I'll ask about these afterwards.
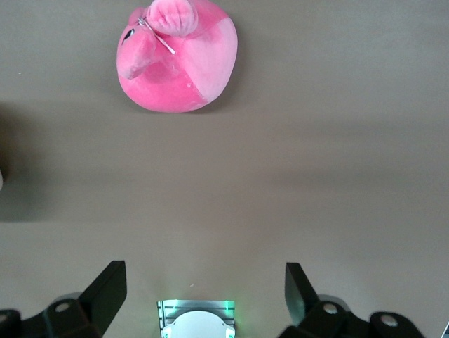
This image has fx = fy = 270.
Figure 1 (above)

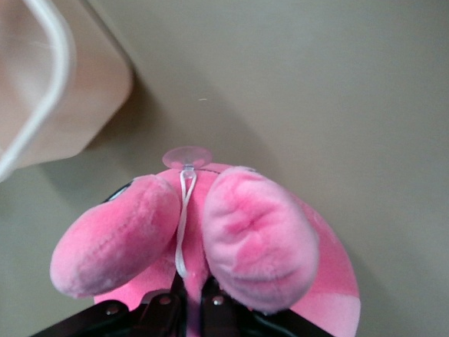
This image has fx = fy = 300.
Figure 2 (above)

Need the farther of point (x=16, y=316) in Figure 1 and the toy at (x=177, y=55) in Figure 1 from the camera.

Of point (x=16, y=316) in Figure 1 and the toy at (x=177, y=55) in Figure 1, the more remote from the camera is the toy at (x=177, y=55) in Figure 1.

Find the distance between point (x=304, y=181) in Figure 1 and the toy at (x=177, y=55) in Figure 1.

The distance separating point (x=304, y=181) in Figure 1 and the toy at (x=177, y=55) in Figure 1 is roughly 357 millimeters.

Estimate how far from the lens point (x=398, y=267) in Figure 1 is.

In camera coordinates, point (x=398, y=267) in Figure 1 has a depth of 644 millimeters.

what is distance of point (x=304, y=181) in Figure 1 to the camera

The estimated depth of point (x=304, y=181) in Figure 1 from the camera is 558 millimeters.

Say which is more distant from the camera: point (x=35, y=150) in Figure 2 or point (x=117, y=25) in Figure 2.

In terms of distance to the camera, between point (x=35, y=150) in Figure 2 and point (x=117, y=25) in Figure 2 the larger belongs to point (x=117, y=25) in Figure 2.

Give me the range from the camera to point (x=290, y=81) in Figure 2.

The depth of point (x=290, y=81) in Figure 2 is 346 millimeters.

